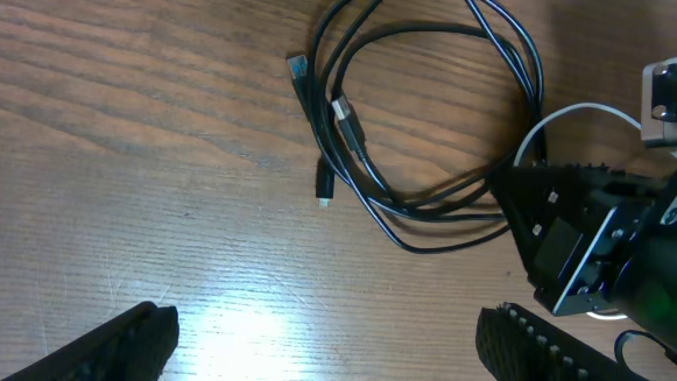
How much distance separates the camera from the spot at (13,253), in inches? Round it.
I'd estimate 8 inches.
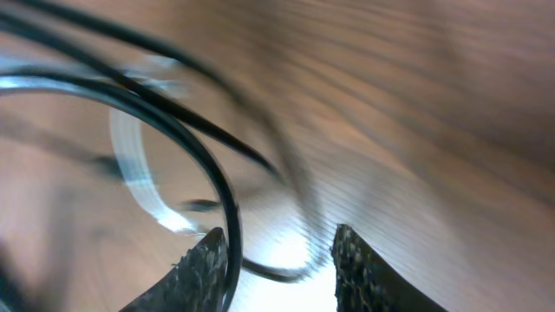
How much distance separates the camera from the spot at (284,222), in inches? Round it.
I'd estimate 8 inches.
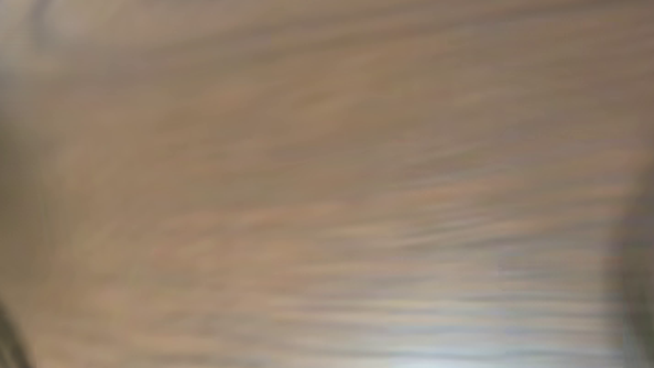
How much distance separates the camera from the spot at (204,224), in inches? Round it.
I'd estimate 11 inches.
